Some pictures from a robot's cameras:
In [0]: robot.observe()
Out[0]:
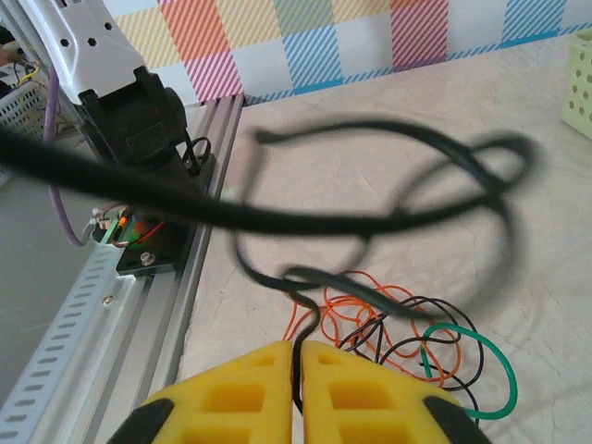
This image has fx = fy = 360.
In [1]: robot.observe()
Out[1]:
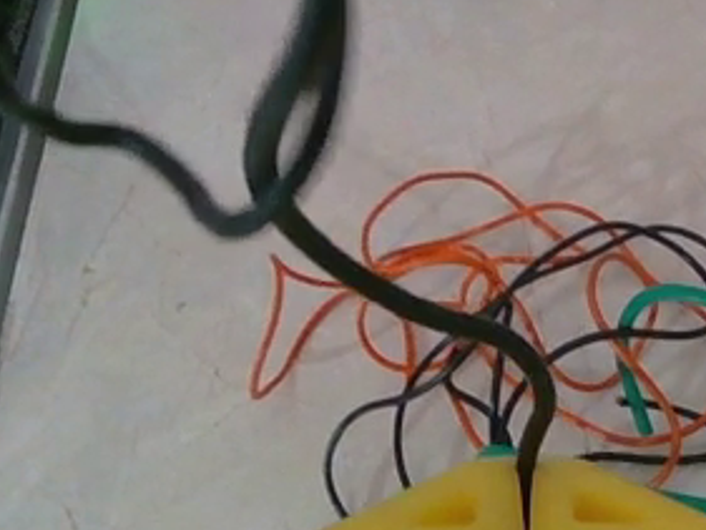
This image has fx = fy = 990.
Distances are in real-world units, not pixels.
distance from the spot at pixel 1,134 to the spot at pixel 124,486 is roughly 6.0 inches
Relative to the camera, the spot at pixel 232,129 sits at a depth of 12.7 inches.
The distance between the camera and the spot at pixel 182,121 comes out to 13.1 inches.
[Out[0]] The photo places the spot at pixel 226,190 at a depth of 16.6 inches.
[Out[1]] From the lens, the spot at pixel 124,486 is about 10.1 inches away.
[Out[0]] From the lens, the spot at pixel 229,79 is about 24.9 inches away.
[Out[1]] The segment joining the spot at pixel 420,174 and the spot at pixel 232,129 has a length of 2.8 inches.
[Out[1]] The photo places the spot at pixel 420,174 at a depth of 11.3 inches.
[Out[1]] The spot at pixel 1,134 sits 14.0 inches from the camera.
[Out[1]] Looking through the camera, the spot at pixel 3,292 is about 12.4 inches away.
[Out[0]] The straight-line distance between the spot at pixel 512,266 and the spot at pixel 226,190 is 11.6 inches.
